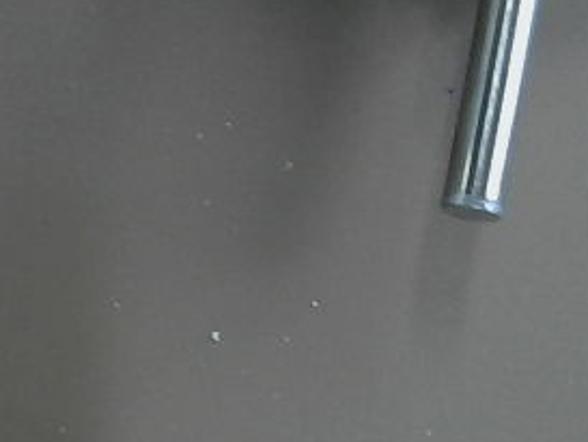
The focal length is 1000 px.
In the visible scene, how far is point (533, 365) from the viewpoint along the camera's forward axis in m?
0.361

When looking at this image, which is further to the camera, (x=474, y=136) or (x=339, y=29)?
(x=339, y=29)

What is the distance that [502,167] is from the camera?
307 mm

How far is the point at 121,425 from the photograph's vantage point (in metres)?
0.347

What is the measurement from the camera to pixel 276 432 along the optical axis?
1.154ft

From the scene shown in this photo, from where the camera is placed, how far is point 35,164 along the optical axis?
1.141ft

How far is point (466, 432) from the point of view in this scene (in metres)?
0.358

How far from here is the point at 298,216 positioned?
355 millimetres

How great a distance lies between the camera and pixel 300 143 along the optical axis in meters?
0.356

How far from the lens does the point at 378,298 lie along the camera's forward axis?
1.170 ft

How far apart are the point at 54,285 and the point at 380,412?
124 mm

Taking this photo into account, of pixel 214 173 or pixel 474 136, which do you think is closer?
pixel 474 136

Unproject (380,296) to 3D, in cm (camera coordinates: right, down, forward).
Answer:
(3.1, 2.7, 35.7)

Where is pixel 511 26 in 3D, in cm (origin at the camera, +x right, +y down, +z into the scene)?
(6.6, -5.9, 31.2)

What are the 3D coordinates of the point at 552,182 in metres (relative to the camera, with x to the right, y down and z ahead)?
(0.092, -0.014, 0.364)

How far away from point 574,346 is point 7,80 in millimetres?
222

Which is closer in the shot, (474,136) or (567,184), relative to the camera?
(474,136)

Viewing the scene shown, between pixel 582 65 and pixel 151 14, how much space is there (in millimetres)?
155

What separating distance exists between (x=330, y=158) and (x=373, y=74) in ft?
0.110

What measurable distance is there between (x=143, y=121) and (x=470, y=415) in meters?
0.156
